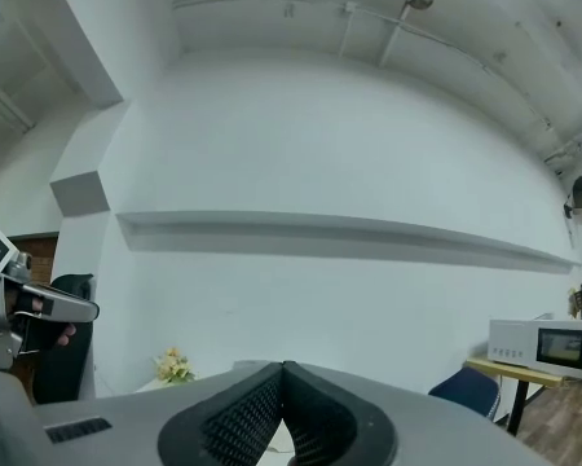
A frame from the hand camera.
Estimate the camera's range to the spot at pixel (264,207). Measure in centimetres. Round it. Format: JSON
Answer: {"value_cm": 82}
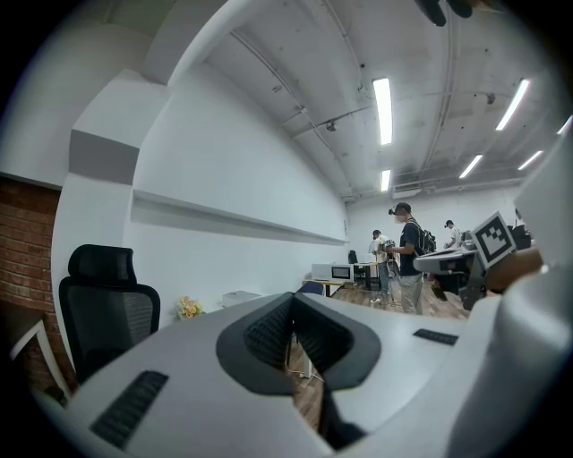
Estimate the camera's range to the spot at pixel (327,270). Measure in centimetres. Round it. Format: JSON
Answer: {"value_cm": 183}
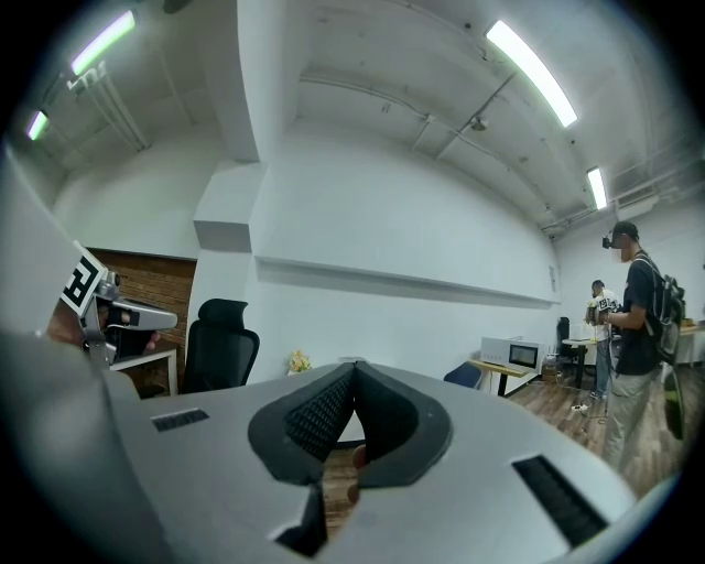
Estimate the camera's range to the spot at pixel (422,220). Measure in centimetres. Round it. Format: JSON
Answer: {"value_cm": 136}
